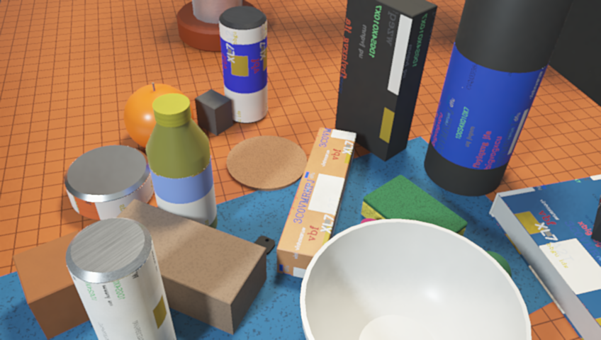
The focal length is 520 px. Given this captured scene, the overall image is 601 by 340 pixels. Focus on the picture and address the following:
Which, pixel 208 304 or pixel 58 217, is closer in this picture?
pixel 208 304

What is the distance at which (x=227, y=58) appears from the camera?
0.592 metres

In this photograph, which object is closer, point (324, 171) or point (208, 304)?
point (208, 304)

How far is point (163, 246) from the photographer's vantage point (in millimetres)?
442

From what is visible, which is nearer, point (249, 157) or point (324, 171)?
point (324, 171)

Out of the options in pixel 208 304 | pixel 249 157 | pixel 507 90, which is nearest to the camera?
pixel 208 304

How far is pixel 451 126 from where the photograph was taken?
1.723 ft

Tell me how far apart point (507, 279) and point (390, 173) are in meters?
0.215

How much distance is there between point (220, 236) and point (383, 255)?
14.3cm

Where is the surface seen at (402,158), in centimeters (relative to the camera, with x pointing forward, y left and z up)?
(61.0, -12.0, 1.4)

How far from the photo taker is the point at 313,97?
27.50 inches

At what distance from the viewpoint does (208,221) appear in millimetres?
498

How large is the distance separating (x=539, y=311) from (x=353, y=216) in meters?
0.192

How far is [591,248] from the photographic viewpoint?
476 millimetres

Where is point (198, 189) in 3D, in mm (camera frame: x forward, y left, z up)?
(463, 91, -17)

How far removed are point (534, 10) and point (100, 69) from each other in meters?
0.564

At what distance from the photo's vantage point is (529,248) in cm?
49.4

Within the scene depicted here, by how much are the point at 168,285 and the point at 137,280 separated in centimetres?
10.1

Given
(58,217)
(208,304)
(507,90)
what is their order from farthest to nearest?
(58,217), (507,90), (208,304)

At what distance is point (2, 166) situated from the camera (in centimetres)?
57.7

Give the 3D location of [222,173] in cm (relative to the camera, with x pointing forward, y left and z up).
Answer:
(58.0, 8.7, -0.4)

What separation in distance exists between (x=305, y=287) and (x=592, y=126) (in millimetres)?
490

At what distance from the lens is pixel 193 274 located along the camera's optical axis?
42.2cm
